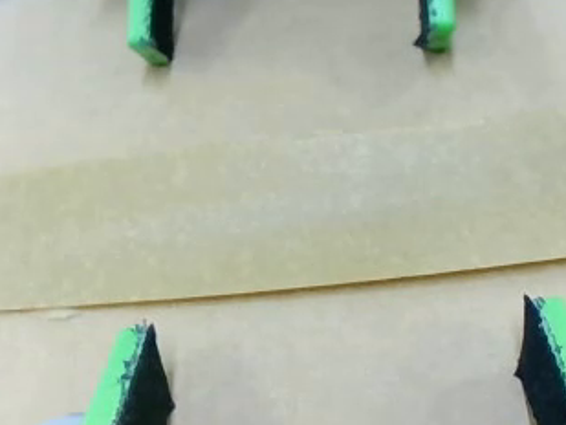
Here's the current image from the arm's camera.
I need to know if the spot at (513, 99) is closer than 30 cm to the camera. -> yes
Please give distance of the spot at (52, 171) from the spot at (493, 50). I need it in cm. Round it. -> 15
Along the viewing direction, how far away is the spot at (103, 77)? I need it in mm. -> 224
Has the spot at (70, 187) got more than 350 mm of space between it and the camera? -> no
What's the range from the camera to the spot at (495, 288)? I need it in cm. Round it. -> 16
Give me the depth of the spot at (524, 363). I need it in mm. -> 142
